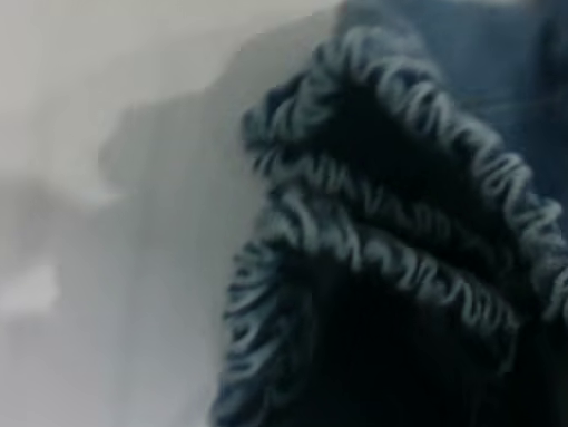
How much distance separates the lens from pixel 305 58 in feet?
0.850

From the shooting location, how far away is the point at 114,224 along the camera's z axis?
0.224m

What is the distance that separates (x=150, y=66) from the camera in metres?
0.231

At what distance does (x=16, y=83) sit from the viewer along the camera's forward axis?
211 millimetres

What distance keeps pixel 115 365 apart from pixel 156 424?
0.024 metres

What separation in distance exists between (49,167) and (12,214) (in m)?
0.018

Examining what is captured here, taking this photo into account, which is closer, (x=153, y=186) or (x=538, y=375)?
(x=538, y=375)

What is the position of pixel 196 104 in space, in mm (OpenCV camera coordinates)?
(-30, -38, 238)

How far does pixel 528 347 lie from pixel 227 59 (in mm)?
166

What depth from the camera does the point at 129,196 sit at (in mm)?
227

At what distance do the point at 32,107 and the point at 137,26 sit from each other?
44 mm

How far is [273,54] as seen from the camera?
9.97 inches

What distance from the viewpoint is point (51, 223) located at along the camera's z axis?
8.52 inches

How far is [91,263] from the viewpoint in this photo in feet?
0.725

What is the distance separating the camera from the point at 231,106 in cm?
24.4

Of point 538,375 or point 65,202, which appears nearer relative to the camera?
point 538,375

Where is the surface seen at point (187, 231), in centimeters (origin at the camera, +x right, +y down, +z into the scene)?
(-3.3, 0.6, 23.5)

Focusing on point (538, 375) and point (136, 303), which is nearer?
point (538, 375)

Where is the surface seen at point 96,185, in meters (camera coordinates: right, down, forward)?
(-0.060, -0.009, 0.223)

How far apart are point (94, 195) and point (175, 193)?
0.086 feet

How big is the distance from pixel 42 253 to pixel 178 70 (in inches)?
2.94
